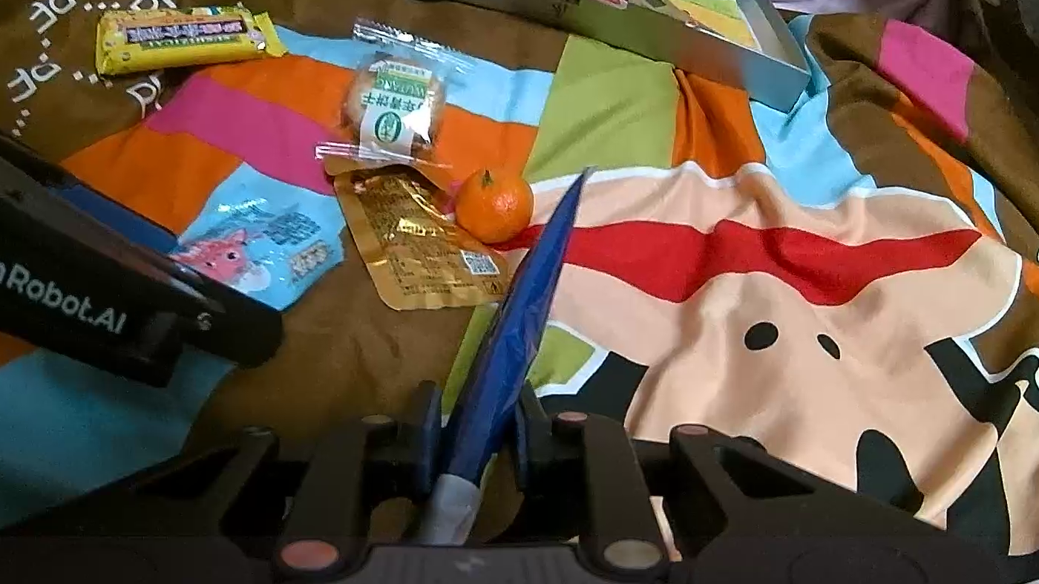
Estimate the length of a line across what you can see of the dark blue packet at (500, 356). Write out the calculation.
Physical size ≈ 1.3 cm
Endpoints: (480, 349), (530, 367)
Apparent size = √((530 − 480)² + (367 − 349)²) = 53 px
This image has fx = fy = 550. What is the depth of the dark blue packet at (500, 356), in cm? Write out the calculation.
Distance from the camera = focal length × physical size / apparent size = 550 × 1.3 / 53 = 13.5 cm
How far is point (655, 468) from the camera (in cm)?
8.7
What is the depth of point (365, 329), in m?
0.18
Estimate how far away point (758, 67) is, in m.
0.31
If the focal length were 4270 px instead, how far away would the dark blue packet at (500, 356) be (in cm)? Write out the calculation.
Distance from the camera = focal length × physical size / apparent size = 4270 × 1.3 / 53 = 104.7 cm
